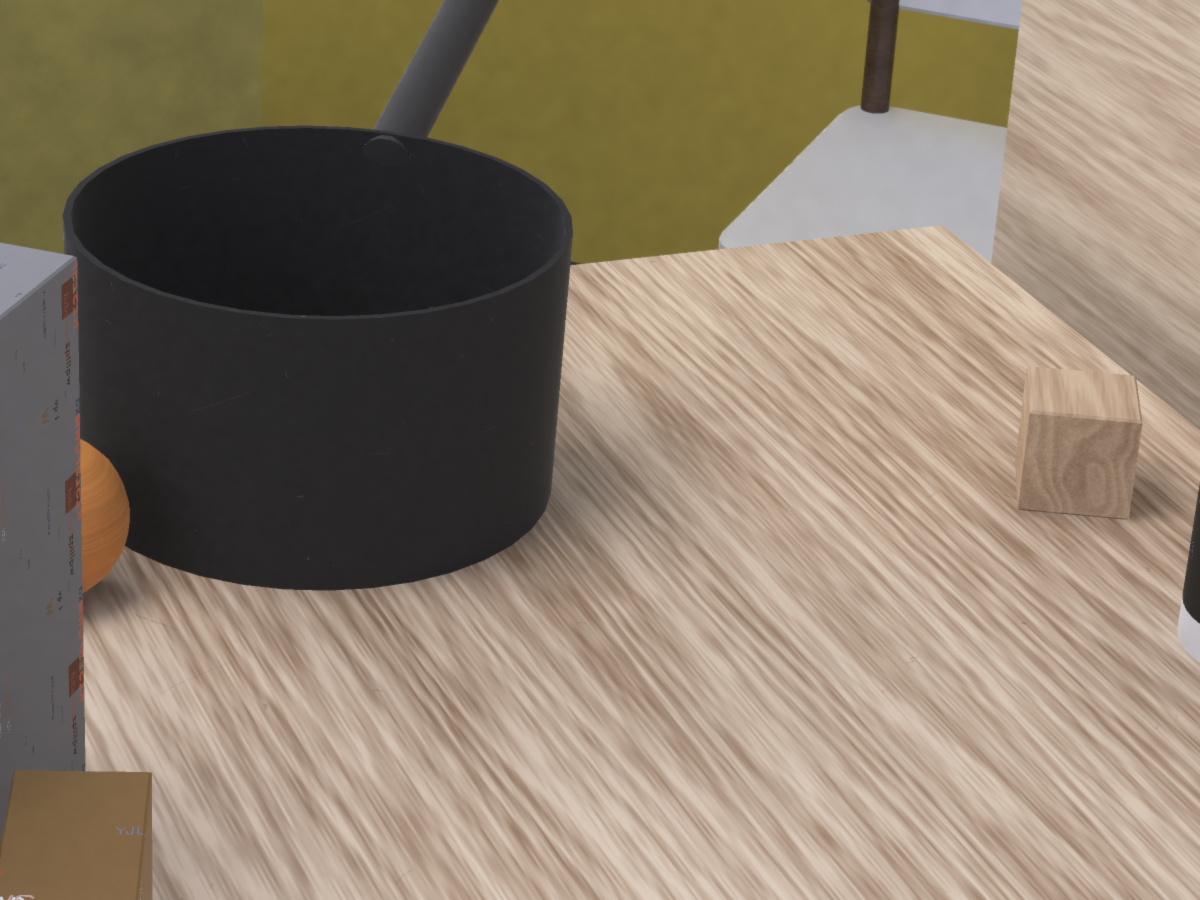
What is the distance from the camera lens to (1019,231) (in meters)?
1.61

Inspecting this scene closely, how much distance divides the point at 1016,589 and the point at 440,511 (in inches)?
9.02

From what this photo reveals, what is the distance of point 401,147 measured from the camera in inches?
53.45

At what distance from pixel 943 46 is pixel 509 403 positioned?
247.8cm

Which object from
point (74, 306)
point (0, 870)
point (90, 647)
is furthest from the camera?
point (90, 647)

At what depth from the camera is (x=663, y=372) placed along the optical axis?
143.5 centimetres

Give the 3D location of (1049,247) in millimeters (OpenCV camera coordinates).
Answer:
(221, -100, 1590)

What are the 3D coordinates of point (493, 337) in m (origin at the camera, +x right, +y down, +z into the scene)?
(-0.040, -0.042, 1.221)

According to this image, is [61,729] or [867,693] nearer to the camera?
[61,729]

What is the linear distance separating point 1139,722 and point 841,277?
1.349ft

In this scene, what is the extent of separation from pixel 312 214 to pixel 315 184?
14 mm

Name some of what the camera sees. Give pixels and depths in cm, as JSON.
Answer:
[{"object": "block", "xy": [1078, 442], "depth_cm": 131.6}]

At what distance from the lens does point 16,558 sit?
1.00 metres

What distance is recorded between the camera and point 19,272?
0.99 meters

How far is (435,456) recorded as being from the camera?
1227 millimetres

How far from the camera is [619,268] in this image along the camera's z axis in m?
1.54

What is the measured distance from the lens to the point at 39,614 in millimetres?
1029

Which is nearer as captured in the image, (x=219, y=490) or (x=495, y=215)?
(x=219, y=490)
